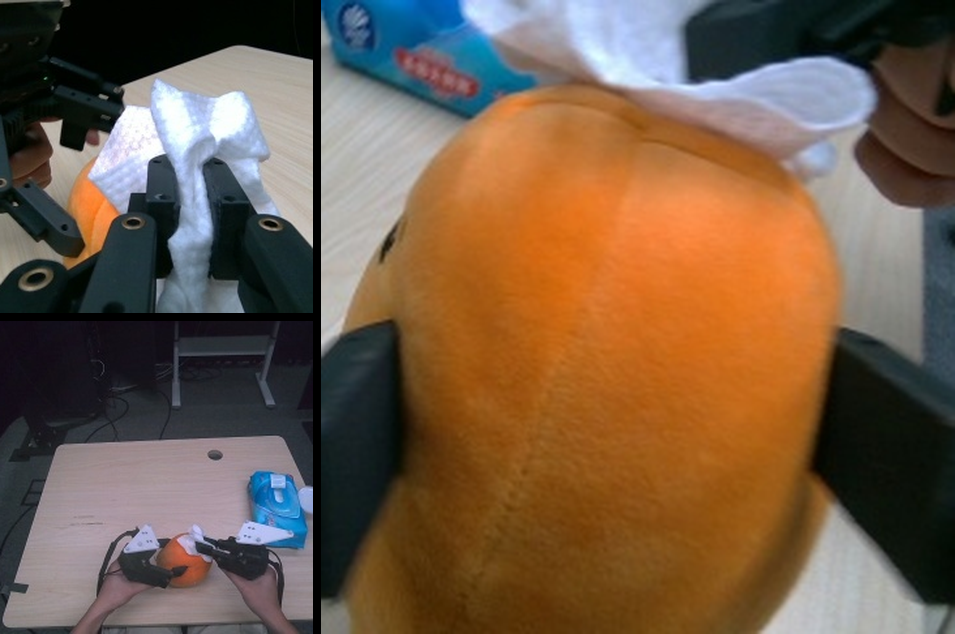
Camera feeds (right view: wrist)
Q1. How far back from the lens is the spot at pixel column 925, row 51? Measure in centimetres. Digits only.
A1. 14.7

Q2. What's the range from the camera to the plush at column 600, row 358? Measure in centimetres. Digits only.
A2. 7.3

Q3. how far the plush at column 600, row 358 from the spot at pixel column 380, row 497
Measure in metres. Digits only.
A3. 0.035

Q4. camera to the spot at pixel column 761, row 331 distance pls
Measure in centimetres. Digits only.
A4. 7.9

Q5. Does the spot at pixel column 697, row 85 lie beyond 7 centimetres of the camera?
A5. yes

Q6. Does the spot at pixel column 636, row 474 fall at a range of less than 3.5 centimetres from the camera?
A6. no

